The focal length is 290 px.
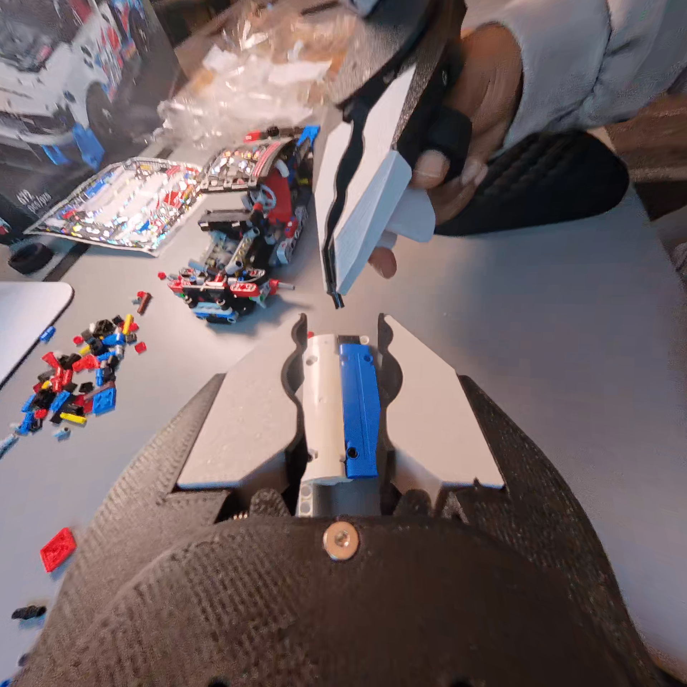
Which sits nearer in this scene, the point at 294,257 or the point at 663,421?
the point at 663,421

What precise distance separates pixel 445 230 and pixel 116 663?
292mm

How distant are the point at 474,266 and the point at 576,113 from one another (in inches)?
4.42

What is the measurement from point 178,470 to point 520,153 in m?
0.358

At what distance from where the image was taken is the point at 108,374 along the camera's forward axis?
243 millimetres

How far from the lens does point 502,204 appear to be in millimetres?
245

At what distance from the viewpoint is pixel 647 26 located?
0.156 meters

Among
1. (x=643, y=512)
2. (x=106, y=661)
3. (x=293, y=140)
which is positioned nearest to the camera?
(x=106, y=661)

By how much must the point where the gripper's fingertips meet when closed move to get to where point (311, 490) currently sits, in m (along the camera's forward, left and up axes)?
(0.009, 0.018, -0.096)

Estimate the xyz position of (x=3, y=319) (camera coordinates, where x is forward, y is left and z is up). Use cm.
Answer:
(30.8, 36.4, 2.5)

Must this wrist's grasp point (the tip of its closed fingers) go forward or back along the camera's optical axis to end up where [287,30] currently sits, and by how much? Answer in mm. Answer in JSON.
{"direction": "forward", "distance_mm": 313}

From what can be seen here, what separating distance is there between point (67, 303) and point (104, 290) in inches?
1.51

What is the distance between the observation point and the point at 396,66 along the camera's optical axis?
139 millimetres

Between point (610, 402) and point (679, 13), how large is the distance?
21.3 centimetres

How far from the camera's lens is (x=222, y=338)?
24.8 centimetres

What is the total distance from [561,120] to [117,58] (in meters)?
0.606

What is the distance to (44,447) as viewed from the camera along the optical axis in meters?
0.221

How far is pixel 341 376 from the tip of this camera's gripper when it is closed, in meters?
0.052

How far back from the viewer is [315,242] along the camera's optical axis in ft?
0.960

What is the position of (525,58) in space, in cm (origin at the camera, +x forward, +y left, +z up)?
(16.1, -10.1, 15.9)

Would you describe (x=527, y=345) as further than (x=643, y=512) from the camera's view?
Yes

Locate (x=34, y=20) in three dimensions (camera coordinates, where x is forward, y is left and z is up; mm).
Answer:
(350, 375, 391)

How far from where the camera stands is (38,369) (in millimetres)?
266

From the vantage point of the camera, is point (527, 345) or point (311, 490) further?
point (527, 345)

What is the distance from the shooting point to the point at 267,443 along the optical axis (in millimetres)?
71

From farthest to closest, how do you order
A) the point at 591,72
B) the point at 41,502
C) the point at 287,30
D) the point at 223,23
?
the point at 223,23 → the point at 287,30 → the point at 41,502 → the point at 591,72

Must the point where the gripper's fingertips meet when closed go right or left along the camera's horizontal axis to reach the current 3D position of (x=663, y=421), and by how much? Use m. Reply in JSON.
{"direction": "right", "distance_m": 0.177}
